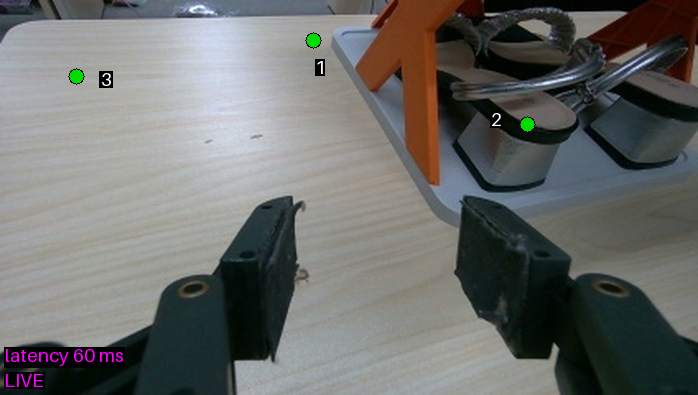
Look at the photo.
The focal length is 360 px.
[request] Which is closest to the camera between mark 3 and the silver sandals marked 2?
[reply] the silver sandals marked 2
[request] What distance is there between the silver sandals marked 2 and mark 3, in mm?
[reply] approx. 330 millimetres
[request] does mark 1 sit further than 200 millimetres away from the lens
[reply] yes
